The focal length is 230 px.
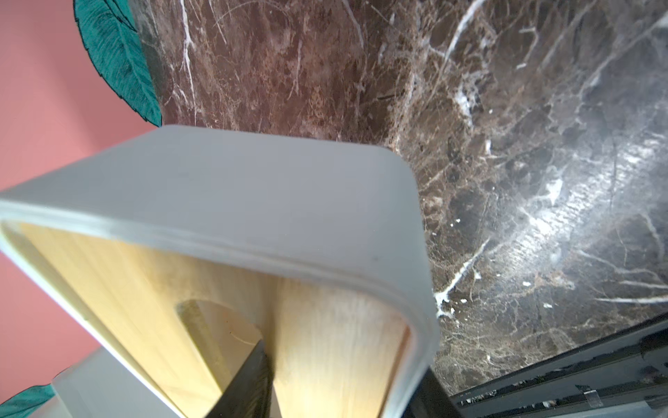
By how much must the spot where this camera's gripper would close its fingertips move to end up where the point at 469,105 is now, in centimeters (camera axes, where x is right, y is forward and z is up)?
(10.7, 8.6, 13.0)

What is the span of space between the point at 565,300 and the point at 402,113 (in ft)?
0.702

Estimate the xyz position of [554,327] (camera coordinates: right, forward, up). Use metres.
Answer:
(0.216, 0.225, -0.101)

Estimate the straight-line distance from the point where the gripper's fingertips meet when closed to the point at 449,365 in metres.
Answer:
0.332

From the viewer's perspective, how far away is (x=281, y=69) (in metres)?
0.261

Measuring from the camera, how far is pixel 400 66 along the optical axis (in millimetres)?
195

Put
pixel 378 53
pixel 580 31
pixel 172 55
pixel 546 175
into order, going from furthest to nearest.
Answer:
pixel 172 55
pixel 378 53
pixel 546 175
pixel 580 31

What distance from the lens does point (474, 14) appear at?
15.6cm

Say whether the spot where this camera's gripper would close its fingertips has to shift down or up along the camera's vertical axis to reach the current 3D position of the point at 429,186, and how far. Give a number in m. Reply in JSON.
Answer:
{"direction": "up", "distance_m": 0.077}

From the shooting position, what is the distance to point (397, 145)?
229mm

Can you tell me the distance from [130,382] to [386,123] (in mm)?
312

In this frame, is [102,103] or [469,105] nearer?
[469,105]

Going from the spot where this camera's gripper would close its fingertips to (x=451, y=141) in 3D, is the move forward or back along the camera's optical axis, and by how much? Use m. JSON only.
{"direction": "forward", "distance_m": 0.105}

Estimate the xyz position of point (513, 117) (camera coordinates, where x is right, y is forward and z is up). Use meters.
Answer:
(0.133, 0.170, 0.066)

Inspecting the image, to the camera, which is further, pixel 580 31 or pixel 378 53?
pixel 378 53

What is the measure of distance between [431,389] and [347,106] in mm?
230

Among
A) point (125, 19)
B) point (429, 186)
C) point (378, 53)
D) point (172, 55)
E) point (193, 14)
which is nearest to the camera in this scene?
point (378, 53)

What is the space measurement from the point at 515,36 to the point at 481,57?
2.0cm

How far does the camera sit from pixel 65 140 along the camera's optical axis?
403mm

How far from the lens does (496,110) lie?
0.569ft

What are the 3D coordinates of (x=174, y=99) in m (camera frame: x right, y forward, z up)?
(-0.281, 0.420, 0.193)

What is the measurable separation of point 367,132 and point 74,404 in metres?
0.328

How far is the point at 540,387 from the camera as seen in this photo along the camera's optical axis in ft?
0.873

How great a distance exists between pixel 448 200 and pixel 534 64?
10.9 cm

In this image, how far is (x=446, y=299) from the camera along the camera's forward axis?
0.932 ft

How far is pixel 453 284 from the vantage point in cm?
26.8

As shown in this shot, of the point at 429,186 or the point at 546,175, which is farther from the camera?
the point at 429,186
